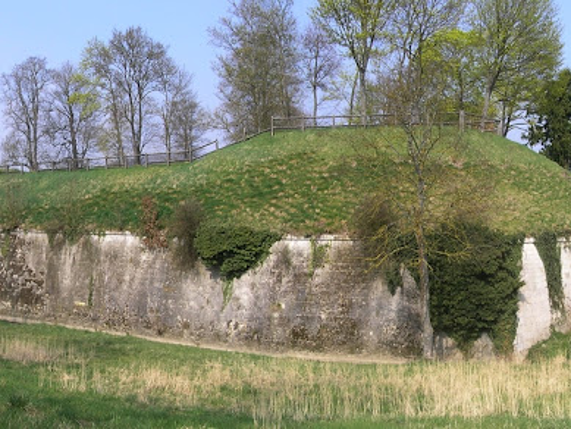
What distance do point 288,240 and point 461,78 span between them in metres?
24.9

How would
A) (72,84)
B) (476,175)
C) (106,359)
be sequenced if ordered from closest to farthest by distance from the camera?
(106,359) < (476,175) < (72,84)

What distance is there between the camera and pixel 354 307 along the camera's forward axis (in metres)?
22.4

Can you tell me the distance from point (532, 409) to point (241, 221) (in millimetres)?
15209

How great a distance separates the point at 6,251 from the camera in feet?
99.6

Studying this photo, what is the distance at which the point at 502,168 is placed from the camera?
29.9 m

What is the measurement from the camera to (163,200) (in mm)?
28504

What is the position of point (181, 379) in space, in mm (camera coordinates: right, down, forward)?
(-2272, 3597, 14336)

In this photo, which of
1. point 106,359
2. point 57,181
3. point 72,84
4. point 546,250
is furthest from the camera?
point 72,84

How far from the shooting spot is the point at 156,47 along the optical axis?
48.3 metres

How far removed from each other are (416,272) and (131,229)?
1202 centimetres

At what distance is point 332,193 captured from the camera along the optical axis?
2659 centimetres

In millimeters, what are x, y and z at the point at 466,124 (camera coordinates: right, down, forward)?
(8979, -4504, 33682)

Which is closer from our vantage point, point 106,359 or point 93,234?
point 106,359

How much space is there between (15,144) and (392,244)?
4892cm

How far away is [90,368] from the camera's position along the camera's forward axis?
16.4 meters

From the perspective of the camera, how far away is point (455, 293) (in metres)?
21.5

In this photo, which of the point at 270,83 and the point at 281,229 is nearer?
the point at 281,229

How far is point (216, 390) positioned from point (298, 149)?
18.6 meters

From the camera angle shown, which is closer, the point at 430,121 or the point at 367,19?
the point at 430,121

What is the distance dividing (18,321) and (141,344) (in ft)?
30.6

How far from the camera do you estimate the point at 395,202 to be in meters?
21.0

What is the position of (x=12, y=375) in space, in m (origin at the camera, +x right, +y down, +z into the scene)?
(-5.83, 3.44, 13.86)
